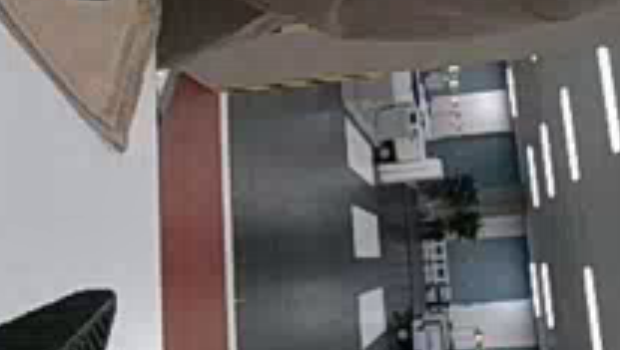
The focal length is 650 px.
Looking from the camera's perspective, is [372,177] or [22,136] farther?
[372,177]

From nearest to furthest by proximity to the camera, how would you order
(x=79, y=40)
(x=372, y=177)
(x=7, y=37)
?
(x=7, y=37)
(x=79, y=40)
(x=372, y=177)

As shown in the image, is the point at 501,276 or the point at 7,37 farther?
the point at 501,276

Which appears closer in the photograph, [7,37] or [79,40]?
[7,37]

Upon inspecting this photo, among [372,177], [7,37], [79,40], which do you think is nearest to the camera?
[7,37]

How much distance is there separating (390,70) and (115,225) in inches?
95.15

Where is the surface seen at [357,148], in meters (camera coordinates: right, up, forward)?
(0.570, 0.320, 7.556)

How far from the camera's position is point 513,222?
981.5cm

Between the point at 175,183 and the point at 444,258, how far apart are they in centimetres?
787.1

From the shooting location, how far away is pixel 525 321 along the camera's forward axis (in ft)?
31.785

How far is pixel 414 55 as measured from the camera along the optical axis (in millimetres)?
2715

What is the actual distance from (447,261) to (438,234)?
17.03 inches

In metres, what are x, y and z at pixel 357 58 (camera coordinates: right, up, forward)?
(0.205, 0.491, 2.702)

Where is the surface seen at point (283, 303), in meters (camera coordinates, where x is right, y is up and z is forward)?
(-0.155, -0.783, 4.055)

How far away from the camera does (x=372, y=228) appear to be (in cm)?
820.9

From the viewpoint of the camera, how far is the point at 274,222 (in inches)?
158.04

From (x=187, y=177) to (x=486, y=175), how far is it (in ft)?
26.290

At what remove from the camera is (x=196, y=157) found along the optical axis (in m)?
2.901

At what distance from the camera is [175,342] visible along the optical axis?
2.569m

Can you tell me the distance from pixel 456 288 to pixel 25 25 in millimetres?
9894

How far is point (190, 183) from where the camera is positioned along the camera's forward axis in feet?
9.282

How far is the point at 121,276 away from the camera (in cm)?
59.4

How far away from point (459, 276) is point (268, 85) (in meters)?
7.587
